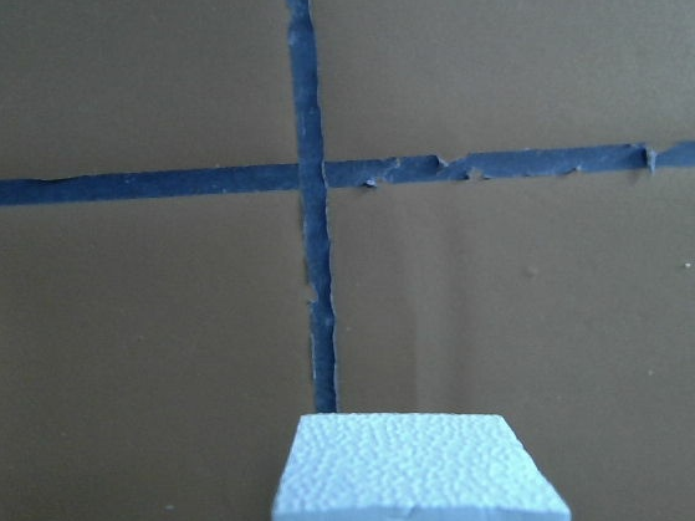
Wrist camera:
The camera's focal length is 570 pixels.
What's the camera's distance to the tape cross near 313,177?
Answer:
21.4 cm
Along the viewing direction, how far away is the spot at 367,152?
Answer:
21.3 cm
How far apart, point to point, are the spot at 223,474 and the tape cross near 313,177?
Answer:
11.9 cm
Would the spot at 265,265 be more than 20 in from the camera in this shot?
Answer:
no
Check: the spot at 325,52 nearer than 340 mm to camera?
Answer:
yes
